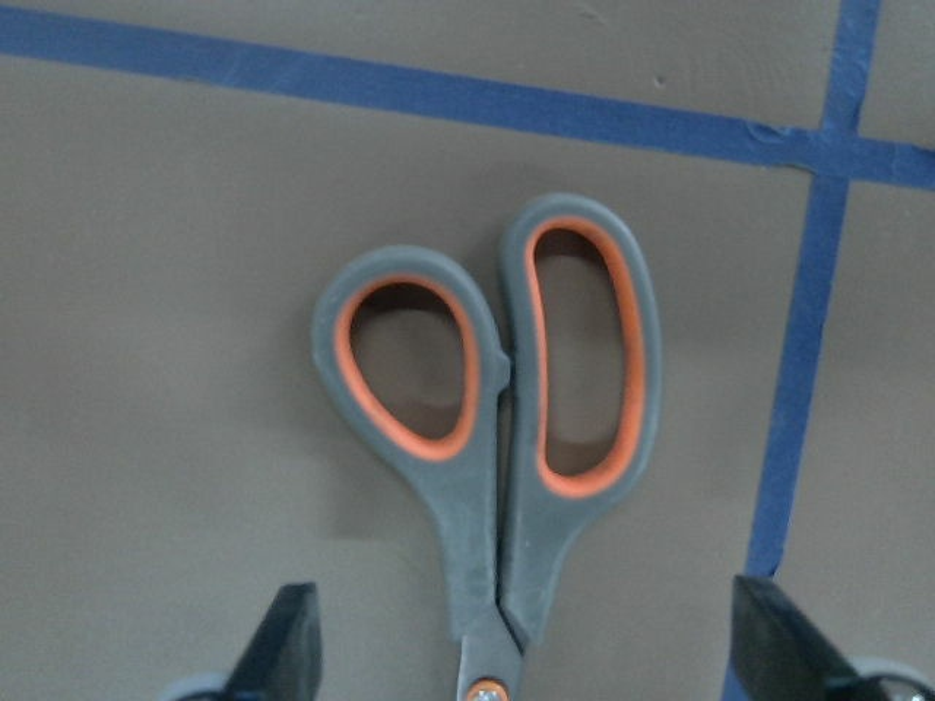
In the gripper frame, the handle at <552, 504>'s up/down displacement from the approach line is 21 millimetres up.
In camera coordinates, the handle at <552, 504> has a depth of 164 millimetres.
